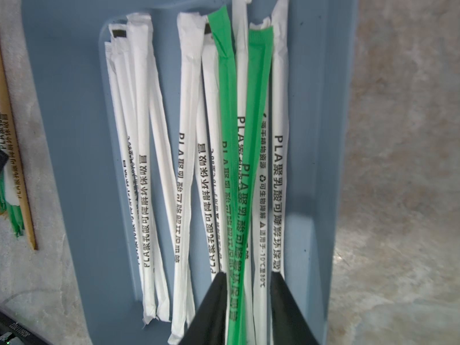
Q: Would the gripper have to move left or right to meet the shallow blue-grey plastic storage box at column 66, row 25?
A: left
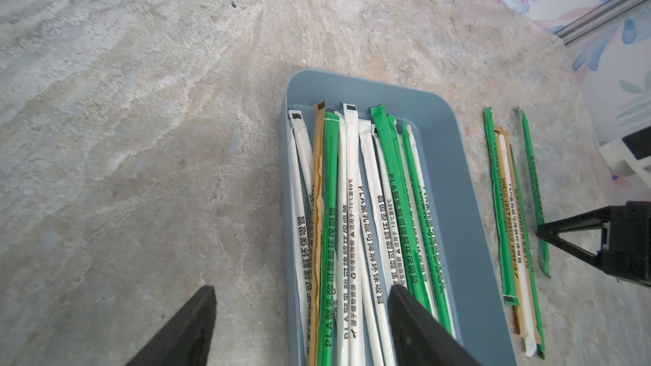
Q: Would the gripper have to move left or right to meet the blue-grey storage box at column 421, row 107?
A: right
